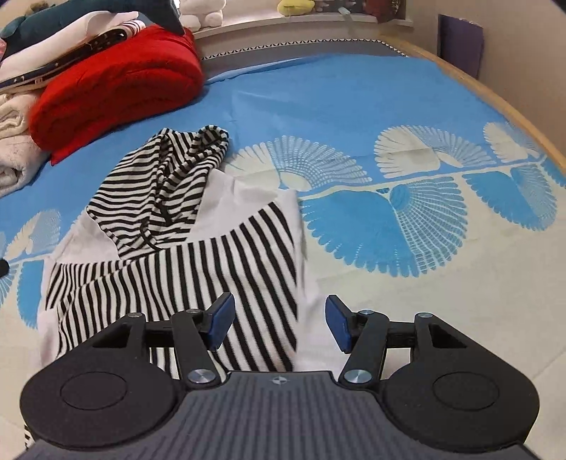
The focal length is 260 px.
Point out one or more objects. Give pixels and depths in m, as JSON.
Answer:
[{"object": "small striped hoodie", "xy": [170, 226], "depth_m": 0.366}, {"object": "bed", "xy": [354, 106], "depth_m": 0.514}]

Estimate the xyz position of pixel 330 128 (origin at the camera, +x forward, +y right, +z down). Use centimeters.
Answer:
(46.9, 9.8, -21.0)

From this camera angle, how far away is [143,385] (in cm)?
5.0

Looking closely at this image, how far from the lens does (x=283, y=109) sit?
0.532m

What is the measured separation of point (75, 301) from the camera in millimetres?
278

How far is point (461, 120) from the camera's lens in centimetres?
46.3

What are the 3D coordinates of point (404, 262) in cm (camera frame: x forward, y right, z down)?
(29.3, 15.2, 2.7)

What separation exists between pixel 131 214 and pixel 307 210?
0.277 meters

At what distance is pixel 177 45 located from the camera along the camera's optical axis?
22.14 inches

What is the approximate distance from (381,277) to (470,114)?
0.542 m

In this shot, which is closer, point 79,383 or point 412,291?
point 79,383

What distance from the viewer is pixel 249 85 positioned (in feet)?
2.110

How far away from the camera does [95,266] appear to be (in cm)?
32.9

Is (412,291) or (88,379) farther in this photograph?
(412,291)

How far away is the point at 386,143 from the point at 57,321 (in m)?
0.612

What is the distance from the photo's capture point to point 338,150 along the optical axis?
16.86 inches

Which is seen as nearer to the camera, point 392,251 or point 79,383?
point 79,383

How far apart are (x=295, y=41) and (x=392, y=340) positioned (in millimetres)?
1186
